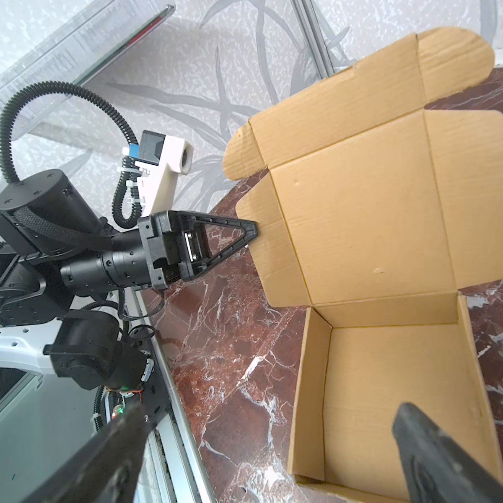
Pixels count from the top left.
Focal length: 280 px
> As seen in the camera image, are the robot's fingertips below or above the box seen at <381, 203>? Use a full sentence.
In the camera image, the robot's fingertips are below the box seen at <381, 203>.
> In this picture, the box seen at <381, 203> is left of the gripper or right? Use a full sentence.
To bring the tool in line with the box seen at <381, 203>, nudge it right.
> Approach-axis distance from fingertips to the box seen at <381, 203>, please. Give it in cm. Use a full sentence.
Along the tool axis, the box seen at <381, 203> sits beyond the tool tip by 17.6 centimeters.
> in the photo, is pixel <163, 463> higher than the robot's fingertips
No.
